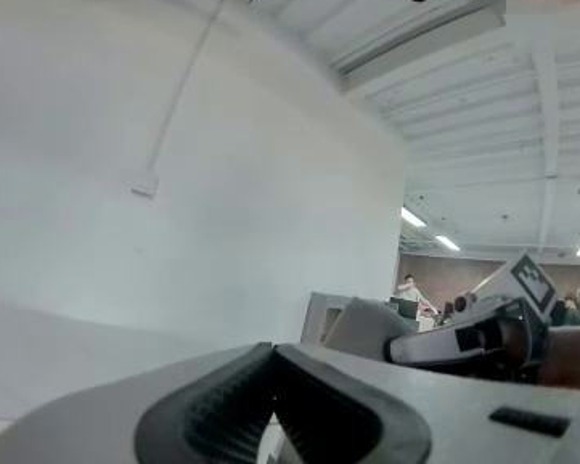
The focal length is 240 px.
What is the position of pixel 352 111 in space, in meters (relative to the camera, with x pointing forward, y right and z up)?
(1.608, 0.454, 0.859)

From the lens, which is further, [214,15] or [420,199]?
[420,199]

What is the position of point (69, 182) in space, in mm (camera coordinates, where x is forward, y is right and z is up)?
(665, -781, 178)

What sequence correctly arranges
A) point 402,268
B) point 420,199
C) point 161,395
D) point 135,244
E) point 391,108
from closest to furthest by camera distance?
point 161,395
point 135,244
point 391,108
point 420,199
point 402,268

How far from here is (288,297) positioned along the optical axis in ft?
4.318

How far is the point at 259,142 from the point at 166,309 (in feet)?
2.904

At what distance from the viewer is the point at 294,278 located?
1.336 m

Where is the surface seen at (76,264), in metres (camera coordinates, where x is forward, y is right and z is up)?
(0.693, -0.770, -0.120)

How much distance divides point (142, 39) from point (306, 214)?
1179 mm

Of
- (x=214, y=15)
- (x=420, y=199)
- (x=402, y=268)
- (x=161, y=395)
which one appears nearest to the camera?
(x=161, y=395)

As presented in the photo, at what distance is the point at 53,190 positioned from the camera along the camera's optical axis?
24.81 inches

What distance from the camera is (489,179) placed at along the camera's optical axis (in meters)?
2.435

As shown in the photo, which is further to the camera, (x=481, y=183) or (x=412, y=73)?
(x=481, y=183)

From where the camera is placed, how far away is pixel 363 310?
0.664 feet

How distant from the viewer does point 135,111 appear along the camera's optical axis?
0.789m

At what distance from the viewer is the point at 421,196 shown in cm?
346.4

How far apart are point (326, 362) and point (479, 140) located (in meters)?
2.620

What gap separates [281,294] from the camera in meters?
1.288

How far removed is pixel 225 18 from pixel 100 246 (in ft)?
4.076

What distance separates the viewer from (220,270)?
3.481ft

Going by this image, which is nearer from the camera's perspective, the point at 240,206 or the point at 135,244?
the point at 135,244

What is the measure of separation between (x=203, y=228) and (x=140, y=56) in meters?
0.792

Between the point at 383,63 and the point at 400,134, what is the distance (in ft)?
3.006
